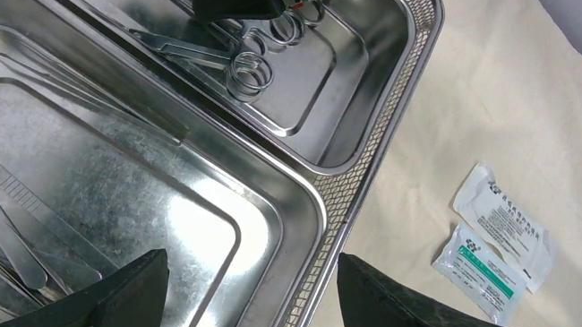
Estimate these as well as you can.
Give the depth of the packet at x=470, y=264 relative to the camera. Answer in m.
0.330 m
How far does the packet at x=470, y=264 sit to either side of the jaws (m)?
right 0.186 m
